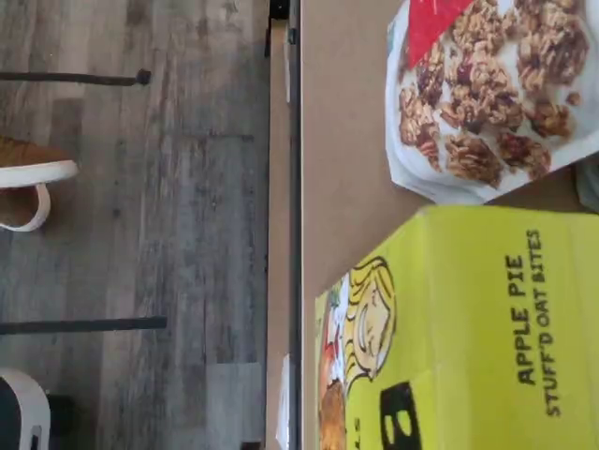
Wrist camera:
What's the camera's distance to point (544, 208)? Somewhere near 30.5 centimeters.
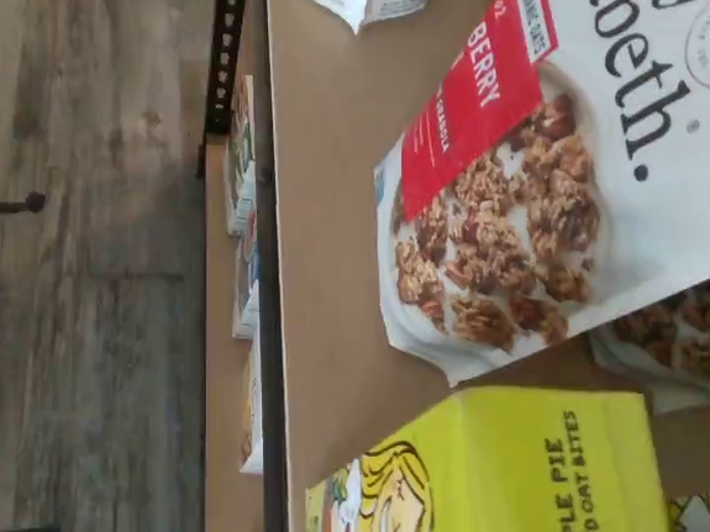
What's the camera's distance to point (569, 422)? Somewhere near 16.9 centimeters.
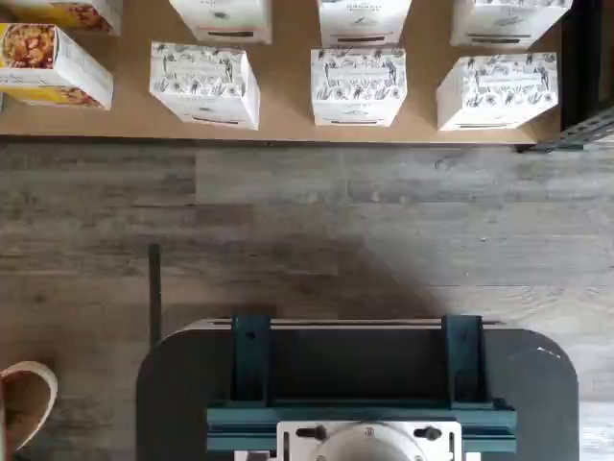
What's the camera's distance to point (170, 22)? Somewhere near 94.7 centimeters.
